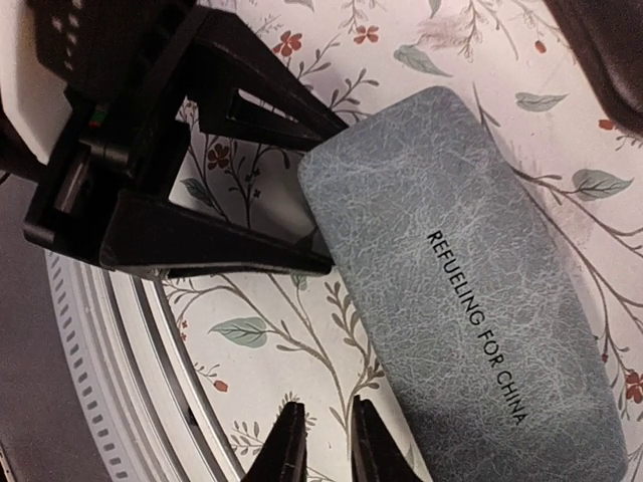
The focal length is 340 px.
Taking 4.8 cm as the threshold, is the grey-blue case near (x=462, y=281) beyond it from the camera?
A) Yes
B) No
A)
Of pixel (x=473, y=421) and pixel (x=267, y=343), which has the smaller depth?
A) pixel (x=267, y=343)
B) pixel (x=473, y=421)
B)
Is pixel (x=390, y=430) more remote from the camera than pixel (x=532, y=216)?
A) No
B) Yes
B)
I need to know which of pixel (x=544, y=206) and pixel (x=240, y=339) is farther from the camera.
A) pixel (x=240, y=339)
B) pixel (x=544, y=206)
A)
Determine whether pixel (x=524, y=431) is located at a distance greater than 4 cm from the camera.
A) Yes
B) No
A)
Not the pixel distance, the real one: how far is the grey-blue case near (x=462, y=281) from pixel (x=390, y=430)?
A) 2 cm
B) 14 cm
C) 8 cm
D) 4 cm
C)
